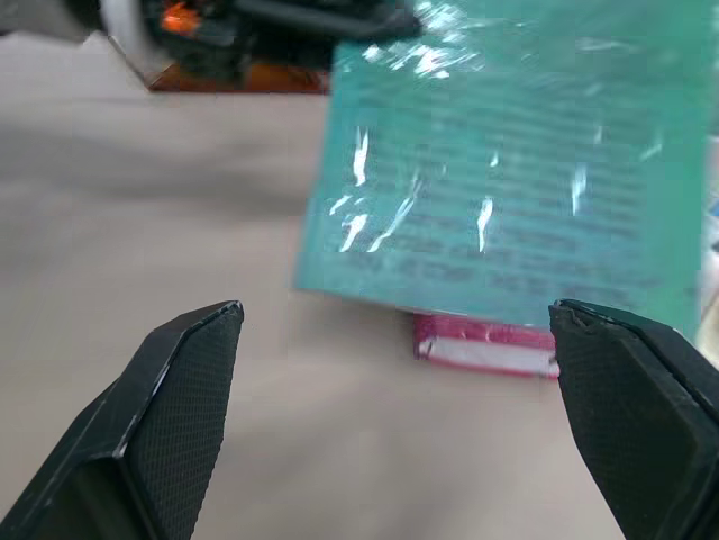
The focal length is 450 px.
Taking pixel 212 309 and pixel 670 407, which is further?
pixel 212 309

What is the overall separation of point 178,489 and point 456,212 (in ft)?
0.404

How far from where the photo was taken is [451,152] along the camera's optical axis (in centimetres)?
16.3

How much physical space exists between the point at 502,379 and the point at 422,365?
0.048 metres

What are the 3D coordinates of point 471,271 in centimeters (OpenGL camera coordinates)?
(4.1, 0.0, -15.2)

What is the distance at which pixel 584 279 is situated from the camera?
149 millimetres

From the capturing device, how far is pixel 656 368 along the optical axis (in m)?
0.068

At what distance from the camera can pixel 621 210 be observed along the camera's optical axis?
0.512ft

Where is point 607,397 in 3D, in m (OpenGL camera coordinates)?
(0.045, -0.022, -0.077)

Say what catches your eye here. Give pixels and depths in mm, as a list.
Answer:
- book [506, 169]: 161 mm

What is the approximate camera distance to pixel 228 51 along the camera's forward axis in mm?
178

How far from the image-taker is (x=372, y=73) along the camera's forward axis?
6.67 inches

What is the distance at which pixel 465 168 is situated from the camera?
16.2cm

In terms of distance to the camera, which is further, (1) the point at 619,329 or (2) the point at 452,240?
(2) the point at 452,240

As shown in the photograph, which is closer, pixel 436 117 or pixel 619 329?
pixel 619 329

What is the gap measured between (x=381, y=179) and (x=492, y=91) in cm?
5.8

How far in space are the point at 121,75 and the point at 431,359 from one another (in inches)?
16.09

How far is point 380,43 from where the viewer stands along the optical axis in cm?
17.2
